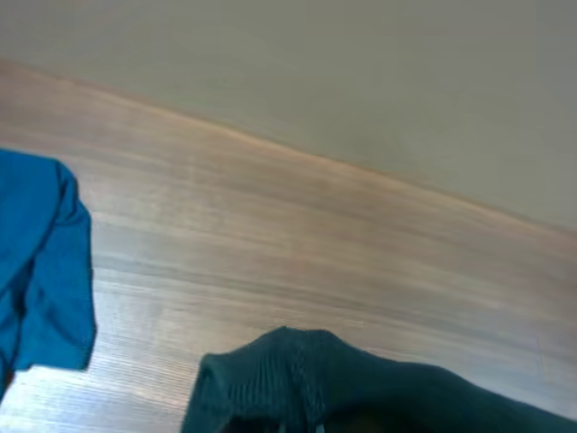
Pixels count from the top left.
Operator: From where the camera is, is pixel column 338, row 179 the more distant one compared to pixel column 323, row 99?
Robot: Yep
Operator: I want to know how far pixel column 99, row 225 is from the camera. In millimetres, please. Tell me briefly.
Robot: That's 481 mm.
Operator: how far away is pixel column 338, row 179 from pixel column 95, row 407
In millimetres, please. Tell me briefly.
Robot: They're about 416 mm apart.
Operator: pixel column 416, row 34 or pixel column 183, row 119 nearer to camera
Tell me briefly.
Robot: Pixel column 416, row 34 is closer.
